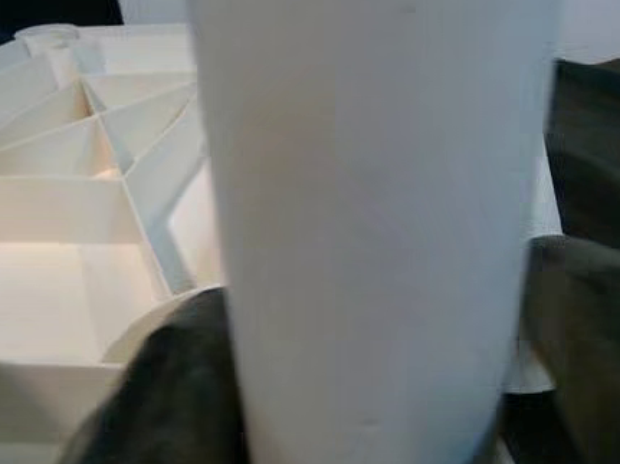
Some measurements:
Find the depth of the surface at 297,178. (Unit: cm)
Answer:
Around 5.5 centimetres.
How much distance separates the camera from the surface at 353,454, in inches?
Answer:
Around 2.6 inches.
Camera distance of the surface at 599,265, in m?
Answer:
Around 0.071 metres.
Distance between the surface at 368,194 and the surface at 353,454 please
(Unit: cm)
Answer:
Around 3.1 centimetres.
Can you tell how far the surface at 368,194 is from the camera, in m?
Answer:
Around 0.055 metres.
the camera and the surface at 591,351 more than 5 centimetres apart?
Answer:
Yes.
